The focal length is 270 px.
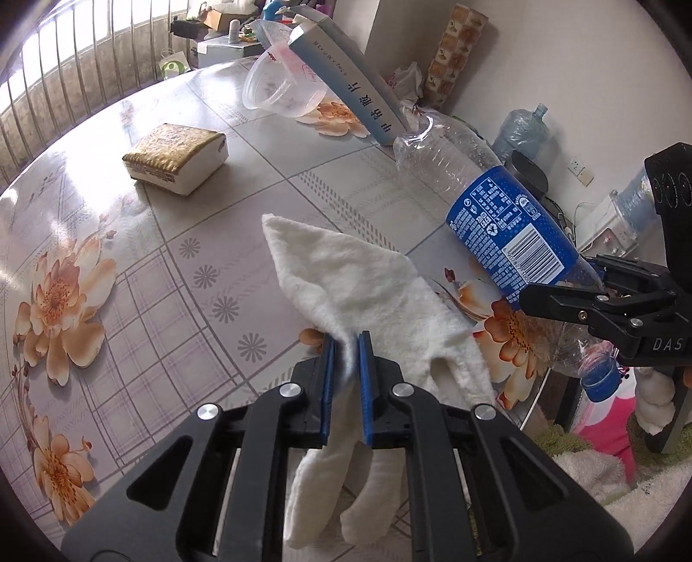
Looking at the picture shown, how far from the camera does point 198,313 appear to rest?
0.412ft

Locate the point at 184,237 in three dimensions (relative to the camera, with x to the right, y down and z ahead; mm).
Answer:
(-105, -24, 146)

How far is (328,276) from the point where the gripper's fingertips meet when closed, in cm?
3.8

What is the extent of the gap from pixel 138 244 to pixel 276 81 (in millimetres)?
170

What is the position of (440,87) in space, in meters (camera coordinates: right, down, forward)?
(0.551, -1.117, 1.221)

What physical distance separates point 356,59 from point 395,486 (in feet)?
0.959

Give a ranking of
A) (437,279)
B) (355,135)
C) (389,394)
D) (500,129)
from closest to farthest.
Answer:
(389,394), (437,279), (355,135), (500,129)

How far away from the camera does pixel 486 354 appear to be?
14.5 centimetres

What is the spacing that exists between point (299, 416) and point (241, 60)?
0.497 m

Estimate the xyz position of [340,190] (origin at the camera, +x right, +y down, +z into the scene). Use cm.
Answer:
(-0.6, -6.2, 19.0)

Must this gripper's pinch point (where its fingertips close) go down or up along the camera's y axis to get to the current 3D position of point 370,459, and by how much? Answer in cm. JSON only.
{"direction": "down", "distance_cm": 5.4}

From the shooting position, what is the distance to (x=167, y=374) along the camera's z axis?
106 millimetres

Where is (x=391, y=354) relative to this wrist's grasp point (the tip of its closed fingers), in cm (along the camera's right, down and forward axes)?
(2.3, 0.7, 0.3)

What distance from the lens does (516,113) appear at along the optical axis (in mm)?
1011

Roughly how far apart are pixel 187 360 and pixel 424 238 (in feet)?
0.555

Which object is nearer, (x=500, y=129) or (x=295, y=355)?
(x=295, y=355)

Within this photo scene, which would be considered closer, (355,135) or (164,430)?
(164,430)

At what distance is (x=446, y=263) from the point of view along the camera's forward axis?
17.7 centimetres

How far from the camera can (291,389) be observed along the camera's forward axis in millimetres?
79

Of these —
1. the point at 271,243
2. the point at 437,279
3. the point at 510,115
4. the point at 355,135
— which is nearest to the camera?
the point at 271,243

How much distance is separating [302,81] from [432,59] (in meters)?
1.566

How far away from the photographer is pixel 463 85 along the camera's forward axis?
4.092ft

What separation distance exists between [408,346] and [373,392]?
6.1 centimetres

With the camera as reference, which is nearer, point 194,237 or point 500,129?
point 194,237

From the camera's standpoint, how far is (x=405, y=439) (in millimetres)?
65

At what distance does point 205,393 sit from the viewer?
10.7 centimetres

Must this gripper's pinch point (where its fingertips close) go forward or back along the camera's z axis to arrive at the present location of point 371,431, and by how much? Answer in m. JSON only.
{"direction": "back", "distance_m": 0.063}
